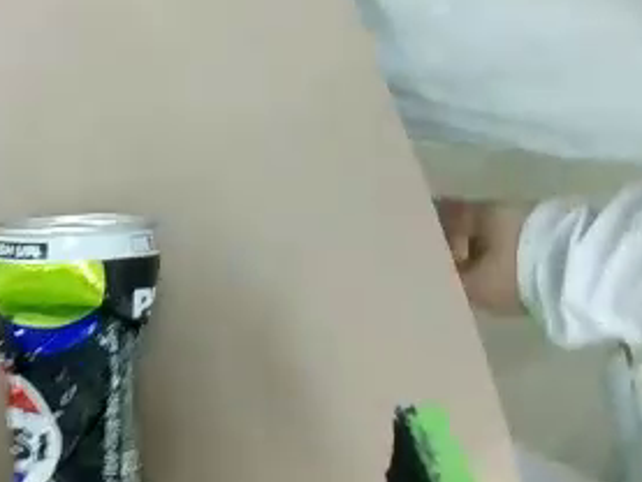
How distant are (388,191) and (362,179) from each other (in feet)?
0.039

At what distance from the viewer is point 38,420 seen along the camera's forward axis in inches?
8.90

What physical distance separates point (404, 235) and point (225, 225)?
2.83 inches

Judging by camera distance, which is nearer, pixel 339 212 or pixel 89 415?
pixel 89 415

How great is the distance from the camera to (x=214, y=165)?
28.9 centimetres

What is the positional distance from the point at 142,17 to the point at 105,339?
116 millimetres

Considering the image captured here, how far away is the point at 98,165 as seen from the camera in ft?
0.891

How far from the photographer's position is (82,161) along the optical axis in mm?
269

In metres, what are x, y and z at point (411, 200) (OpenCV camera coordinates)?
(0.035, -0.015, 0.322)

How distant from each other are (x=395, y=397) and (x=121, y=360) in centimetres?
13.0

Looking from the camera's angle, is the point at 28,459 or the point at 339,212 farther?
the point at 339,212

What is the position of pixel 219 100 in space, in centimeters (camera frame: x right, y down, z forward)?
(-3.5, -4.9, 28.8)

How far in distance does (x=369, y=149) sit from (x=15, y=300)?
0.486 feet

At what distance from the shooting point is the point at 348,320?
314 millimetres

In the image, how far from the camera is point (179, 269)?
11.22 inches

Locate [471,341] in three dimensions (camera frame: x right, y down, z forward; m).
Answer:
(0.062, 0.041, 0.338)

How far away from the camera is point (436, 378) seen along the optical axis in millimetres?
332

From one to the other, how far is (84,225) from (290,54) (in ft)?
0.378

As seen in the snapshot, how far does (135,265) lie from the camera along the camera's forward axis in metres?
0.225

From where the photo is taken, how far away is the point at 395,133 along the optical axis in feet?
1.044
